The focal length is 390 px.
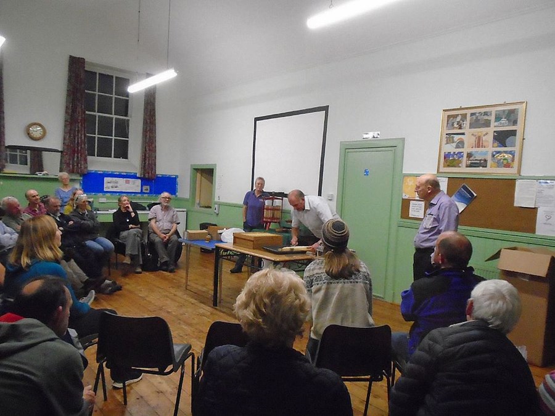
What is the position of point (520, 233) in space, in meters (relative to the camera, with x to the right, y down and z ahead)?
(2.46, 0.26, 3.98)

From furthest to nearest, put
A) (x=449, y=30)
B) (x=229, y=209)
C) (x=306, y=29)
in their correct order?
(x=229, y=209)
(x=306, y=29)
(x=449, y=30)

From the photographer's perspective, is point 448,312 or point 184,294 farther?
point 184,294

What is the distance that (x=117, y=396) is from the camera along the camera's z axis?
102 inches

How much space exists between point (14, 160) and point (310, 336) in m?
6.87

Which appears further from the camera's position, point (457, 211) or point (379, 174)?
point (379, 174)

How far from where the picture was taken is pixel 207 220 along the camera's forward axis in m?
8.45

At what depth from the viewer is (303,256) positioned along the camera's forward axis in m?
3.79

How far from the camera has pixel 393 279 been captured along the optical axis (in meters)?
5.05

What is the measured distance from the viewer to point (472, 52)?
4.38m

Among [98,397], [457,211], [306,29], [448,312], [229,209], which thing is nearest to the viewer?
[448,312]

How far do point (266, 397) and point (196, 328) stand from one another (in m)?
2.90

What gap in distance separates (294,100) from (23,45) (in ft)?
16.1

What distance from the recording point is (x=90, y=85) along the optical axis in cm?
798

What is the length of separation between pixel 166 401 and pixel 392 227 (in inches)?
136

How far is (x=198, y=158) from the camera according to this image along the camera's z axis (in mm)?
8695

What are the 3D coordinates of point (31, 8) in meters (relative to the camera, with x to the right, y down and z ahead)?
(-4.34, -3.53, 6.94)

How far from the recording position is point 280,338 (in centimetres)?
119

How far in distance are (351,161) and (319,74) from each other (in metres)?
1.53

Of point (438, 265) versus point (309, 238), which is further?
point (309, 238)

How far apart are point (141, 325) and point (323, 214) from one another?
10.1 ft

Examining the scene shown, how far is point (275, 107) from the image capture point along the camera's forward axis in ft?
22.5

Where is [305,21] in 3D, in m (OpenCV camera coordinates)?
(0.39, -2.60, 5.49)
